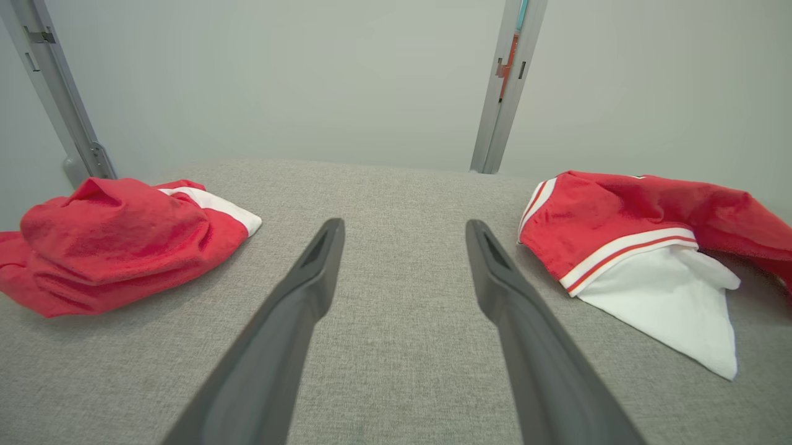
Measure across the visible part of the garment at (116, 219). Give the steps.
Actual size ≈ 8.4 cm
Edge pixels: (101, 178), (145, 296)
Apparent size = √((145 - 101)² + (296 - 178)²) = 126 px
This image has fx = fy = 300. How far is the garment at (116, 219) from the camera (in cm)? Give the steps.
Distance = focal length · actual size / apparent size = 300 · 8.4 / 126 = 20.0 cm
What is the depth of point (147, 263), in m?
0.194
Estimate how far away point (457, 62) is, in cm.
64.0
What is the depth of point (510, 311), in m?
0.073
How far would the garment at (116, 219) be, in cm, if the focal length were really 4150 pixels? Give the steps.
Distance = focal length · actual size / apparent size = 4150 · 8.4 / 126 = 276.7 cm
